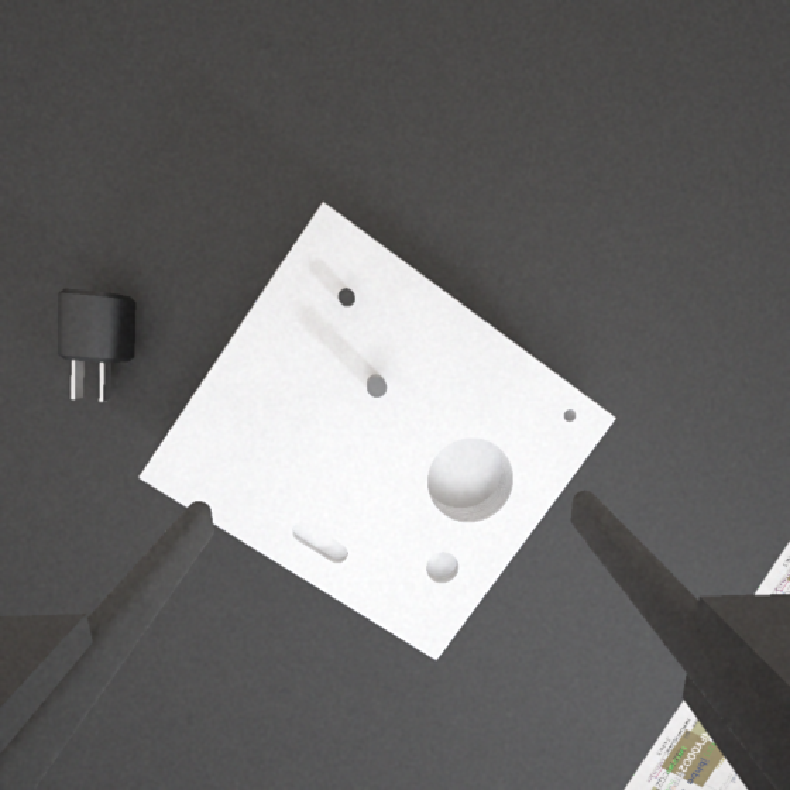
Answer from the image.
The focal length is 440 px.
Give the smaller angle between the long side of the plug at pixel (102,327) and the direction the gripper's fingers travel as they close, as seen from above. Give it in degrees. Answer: 84°
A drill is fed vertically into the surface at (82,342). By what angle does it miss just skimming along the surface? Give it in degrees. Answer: 90°
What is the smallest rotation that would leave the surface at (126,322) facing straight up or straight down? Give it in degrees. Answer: 90°
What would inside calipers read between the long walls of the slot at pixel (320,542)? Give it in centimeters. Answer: 1 centimeter
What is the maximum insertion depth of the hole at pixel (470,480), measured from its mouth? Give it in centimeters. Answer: 2 centimeters
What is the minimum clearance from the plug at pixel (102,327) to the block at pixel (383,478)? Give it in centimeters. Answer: 4 centimeters
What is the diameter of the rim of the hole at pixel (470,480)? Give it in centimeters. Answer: 4 centimeters
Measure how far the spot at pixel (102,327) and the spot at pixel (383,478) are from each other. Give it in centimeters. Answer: 14 centimeters
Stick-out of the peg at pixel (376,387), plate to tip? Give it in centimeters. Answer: 2 centimeters
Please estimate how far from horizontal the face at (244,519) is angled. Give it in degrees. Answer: 0°
